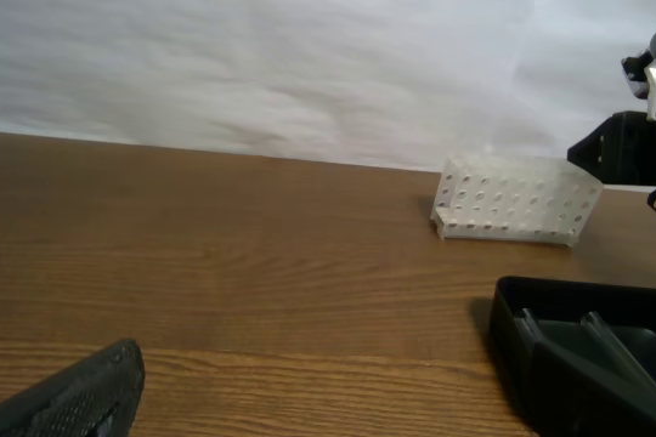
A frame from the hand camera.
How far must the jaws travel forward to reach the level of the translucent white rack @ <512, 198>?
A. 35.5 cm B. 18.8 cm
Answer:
A
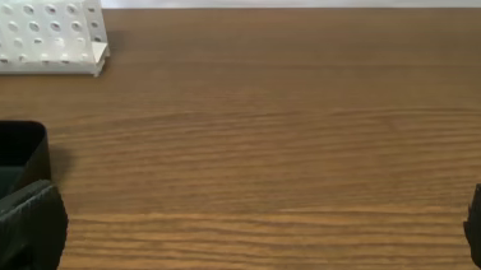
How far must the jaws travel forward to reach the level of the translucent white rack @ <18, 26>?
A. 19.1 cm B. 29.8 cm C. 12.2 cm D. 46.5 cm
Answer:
B
